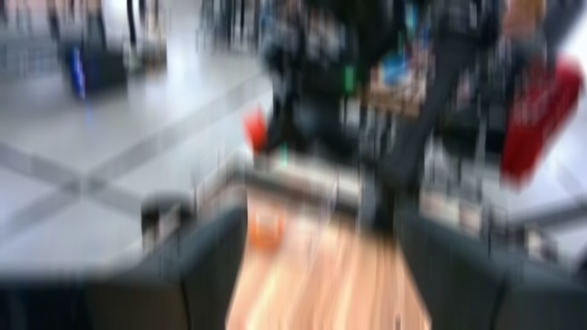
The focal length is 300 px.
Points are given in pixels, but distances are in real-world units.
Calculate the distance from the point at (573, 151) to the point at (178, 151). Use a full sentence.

The Euclidean distance from the point at (573, 151) to the point at (178, 151) measures 4.46 m.

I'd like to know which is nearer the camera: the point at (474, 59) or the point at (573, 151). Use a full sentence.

Between the point at (573, 151) and the point at (474, 59), the nearer to the camera turns out to be the point at (474, 59).

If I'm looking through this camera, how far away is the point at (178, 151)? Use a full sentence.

The image puts the point at (178, 151) at a depth of 2.47 m.

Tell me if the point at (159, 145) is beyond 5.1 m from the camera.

no

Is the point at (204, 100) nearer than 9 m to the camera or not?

yes

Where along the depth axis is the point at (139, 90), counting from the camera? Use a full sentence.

The point at (139, 90) lies at roughly 3.51 m from the camera.

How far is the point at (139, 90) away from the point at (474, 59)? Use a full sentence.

The real-world distance between the point at (139, 90) and the point at (474, 59) is approximately 3.80 m.

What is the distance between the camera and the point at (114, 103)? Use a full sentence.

Relative to the camera, the point at (114, 103) sits at a depth of 3.10 m.

